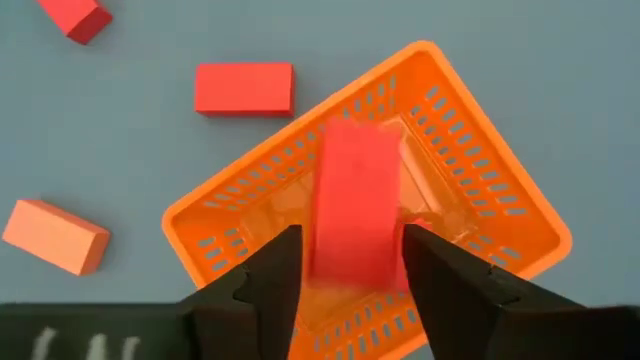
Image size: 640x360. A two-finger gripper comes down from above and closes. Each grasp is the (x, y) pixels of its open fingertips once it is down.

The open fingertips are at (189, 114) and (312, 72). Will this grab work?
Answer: Yes

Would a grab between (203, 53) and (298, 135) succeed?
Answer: No

